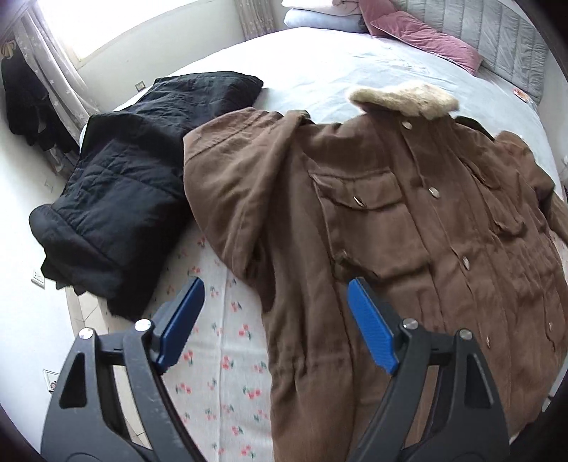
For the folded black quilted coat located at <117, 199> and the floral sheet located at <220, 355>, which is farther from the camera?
the folded black quilted coat
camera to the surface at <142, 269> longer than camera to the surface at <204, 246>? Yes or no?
no
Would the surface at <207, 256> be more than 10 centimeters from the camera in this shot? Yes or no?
yes
